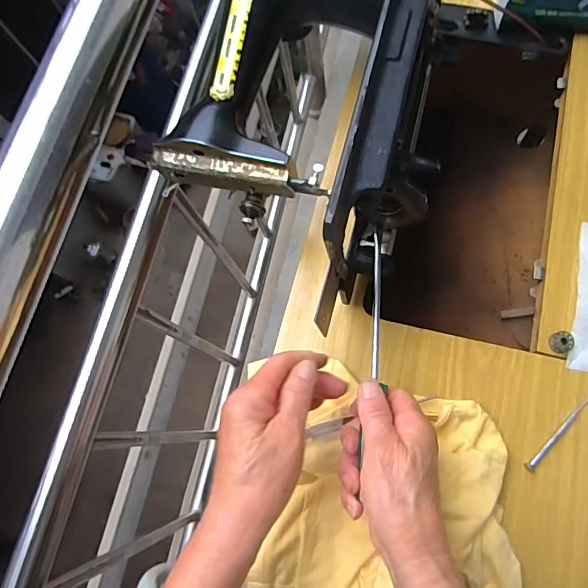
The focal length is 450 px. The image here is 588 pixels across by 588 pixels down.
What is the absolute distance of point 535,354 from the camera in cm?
43.1

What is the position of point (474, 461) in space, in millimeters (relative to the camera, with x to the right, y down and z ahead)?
(159, 146, 384)

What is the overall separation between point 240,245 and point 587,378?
0.88 meters

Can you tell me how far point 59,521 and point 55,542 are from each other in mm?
19

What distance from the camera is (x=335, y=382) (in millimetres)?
372

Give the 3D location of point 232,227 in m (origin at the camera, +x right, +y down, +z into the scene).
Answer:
(-0.145, -0.164, 1.140)

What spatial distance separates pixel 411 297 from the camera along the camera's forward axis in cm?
68.1

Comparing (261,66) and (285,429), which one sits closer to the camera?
(285,429)

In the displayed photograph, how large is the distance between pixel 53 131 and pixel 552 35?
1.847 ft

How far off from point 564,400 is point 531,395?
0.105 feet

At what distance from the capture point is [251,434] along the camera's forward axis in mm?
302

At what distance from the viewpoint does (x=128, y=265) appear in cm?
52.4

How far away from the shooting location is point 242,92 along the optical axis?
446 millimetres

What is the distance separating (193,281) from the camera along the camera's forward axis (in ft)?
3.27

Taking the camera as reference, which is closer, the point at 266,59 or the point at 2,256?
the point at 2,256

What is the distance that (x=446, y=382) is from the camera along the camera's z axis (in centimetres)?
43.4

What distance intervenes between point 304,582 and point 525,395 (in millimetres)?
258

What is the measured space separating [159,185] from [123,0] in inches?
7.26

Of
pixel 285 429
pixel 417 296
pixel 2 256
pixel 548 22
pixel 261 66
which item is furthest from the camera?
pixel 417 296

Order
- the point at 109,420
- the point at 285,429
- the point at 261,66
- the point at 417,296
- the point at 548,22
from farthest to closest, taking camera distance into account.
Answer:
the point at 109,420
the point at 417,296
the point at 548,22
the point at 261,66
the point at 285,429

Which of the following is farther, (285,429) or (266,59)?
(266,59)

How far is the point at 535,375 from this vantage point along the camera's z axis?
42.4 centimetres

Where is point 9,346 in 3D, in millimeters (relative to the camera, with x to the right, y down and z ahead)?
(-205, 38, 358)
